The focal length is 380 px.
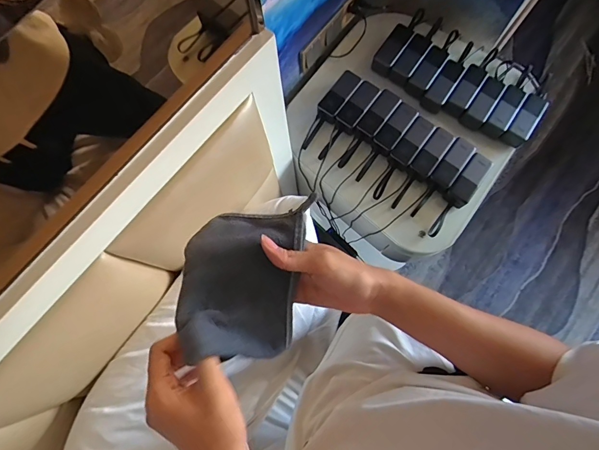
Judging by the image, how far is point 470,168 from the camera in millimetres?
875

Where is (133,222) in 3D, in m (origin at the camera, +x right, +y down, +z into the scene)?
(-0.237, -0.003, 0.554)

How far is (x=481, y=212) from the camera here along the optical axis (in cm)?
138.8

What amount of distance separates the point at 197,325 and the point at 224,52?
38.2cm

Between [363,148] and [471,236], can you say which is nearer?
[363,148]

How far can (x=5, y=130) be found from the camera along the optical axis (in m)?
0.738

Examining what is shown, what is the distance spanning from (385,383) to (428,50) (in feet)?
2.783

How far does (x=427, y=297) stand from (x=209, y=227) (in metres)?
0.220

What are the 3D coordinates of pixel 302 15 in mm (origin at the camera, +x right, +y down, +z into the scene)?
(7, -442, 796)

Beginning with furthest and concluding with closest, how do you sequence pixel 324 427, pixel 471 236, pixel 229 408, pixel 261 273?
pixel 471 236 > pixel 324 427 > pixel 261 273 > pixel 229 408

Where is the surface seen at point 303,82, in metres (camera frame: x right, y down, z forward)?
(0.011, -0.378, 1.002)

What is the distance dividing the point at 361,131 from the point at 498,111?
0.330m

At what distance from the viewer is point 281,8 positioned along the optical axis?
72.1 cm

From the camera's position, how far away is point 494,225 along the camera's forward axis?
143.0 centimetres

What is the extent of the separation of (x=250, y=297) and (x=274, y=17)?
0.602 meters

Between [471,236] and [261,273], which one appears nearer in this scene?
[261,273]

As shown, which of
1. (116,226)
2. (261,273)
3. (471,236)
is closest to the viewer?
(261,273)

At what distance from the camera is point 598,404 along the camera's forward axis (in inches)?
10.26

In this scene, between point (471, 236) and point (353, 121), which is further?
point (471, 236)

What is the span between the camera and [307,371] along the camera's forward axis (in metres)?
0.904

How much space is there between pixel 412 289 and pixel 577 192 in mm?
1323

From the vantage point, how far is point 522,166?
1.492 m

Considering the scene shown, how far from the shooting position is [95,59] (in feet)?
3.326
